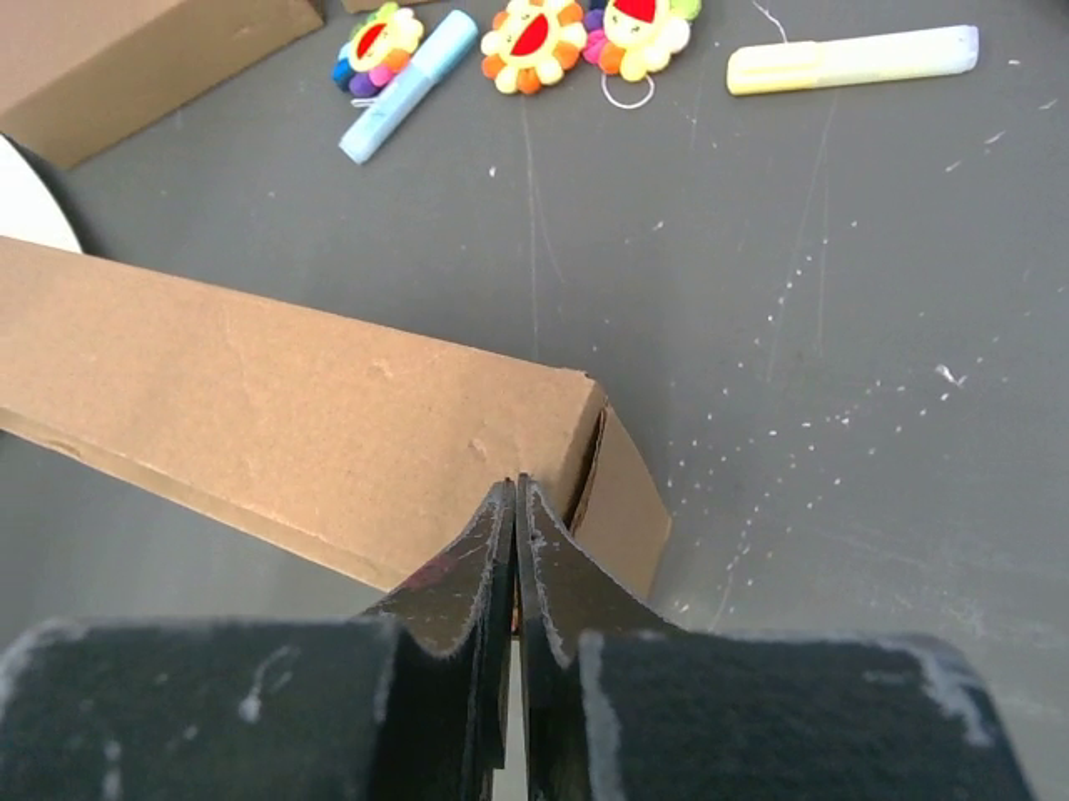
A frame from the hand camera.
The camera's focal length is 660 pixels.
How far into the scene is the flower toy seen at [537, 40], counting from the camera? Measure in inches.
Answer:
15.4 in
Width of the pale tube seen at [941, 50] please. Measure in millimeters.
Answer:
22 mm
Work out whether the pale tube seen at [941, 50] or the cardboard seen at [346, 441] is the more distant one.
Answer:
The pale tube
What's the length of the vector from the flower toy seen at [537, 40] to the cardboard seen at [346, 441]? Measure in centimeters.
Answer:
32.2 cm
